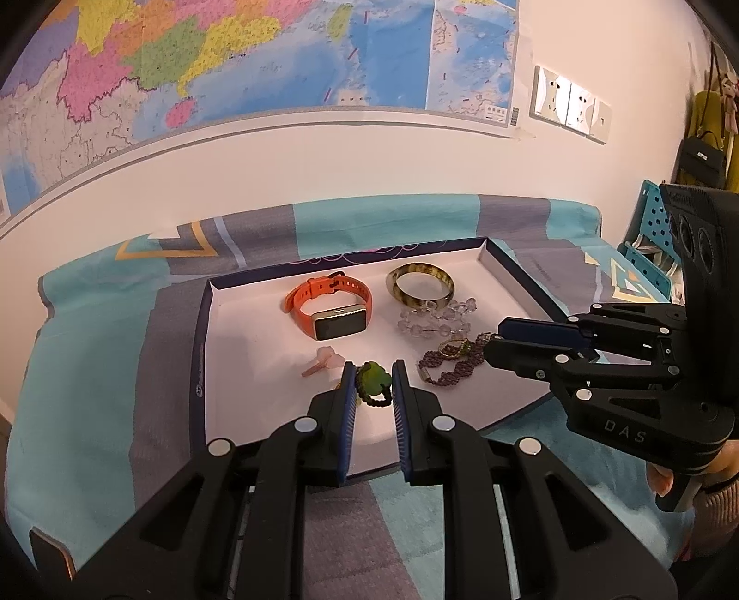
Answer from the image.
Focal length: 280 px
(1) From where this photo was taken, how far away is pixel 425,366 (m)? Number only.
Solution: 0.205
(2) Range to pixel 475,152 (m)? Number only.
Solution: 0.334
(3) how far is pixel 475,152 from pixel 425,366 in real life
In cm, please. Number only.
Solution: 30.0
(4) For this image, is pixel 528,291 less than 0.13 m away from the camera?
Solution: no
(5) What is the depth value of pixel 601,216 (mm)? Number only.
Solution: 462
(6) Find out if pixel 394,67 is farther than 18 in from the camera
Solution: no
